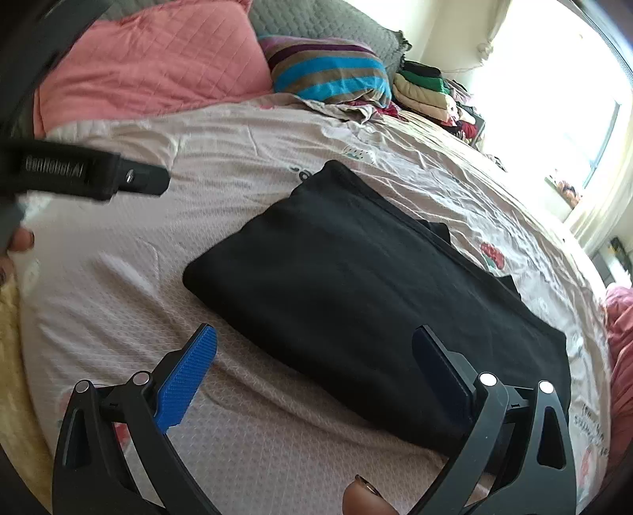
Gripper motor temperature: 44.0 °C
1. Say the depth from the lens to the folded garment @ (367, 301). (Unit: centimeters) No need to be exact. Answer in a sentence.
Looking through the camera, the folded garment @ (367, 301) is about 15 centimetres away.
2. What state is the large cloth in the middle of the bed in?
Folded and lying flat
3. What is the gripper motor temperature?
The gripper motor temperature is 44.0 °C.
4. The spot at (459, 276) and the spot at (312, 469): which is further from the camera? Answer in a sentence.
Seen from the camera, of the spot at (459, 276) and the spot at (312, 469) the further one is the spot at (459, 276).
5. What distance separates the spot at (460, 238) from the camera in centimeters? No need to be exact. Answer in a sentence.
By my estimate, the spot at (460, 238) is 31 centimetres from the camera.
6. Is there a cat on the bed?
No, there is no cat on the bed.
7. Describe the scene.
A folded black cloth lies on a bed with a light patterned sheet, with black gripper jaws in the foreground. Behind it are a pink quilted pillow, a colorful striped cushion and a stack of folded clothes. Bright light comes through a window on the right.
